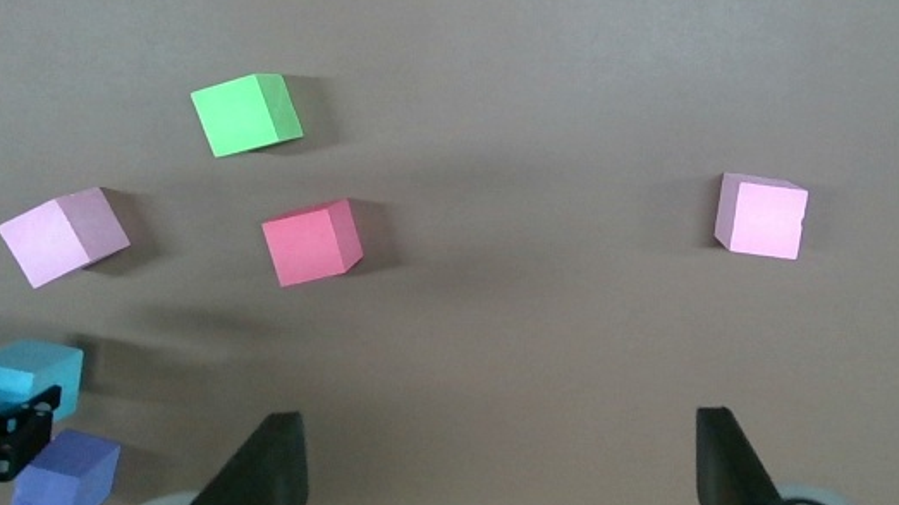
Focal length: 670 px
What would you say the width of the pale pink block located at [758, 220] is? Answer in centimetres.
About 7.0 cm across.
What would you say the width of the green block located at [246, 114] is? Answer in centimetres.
About 7.3 cm across.
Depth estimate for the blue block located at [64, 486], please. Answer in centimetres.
I'd estimate 61.5 cm.
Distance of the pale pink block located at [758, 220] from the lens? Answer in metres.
0.567 m from the camera.
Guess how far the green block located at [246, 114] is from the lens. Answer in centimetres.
Around 56.1 cm.
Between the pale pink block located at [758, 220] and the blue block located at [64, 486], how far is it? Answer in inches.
Somewhere around 26.8 in.
